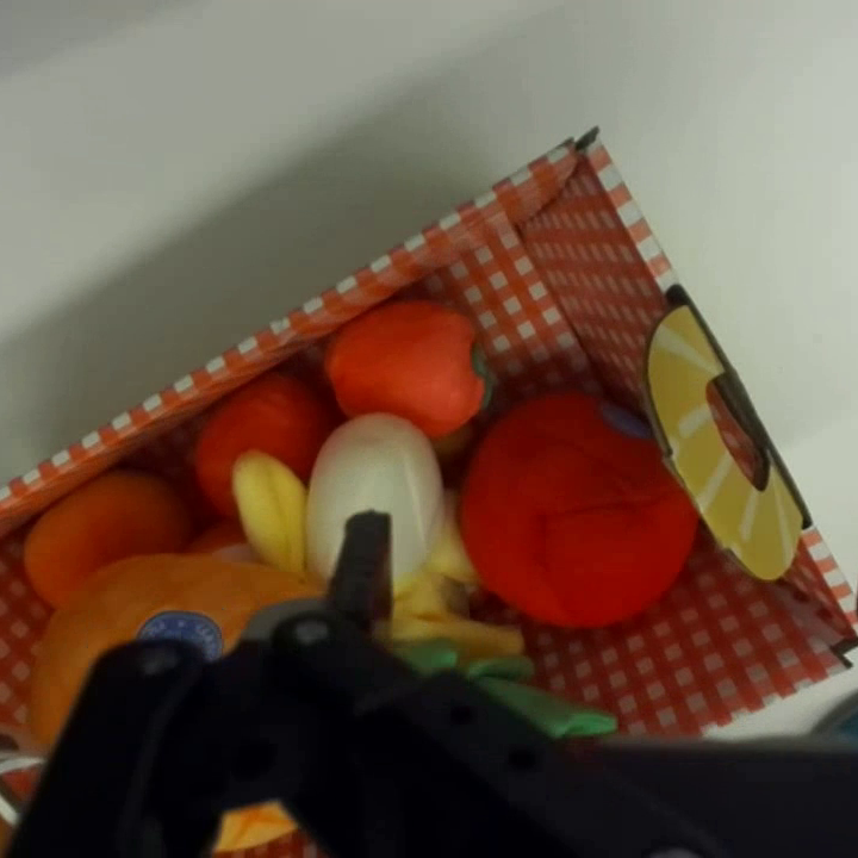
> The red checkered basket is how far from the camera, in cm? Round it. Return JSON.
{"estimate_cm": 25}
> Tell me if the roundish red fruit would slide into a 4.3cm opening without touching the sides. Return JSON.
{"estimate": false}
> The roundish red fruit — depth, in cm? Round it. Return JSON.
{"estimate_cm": 28}
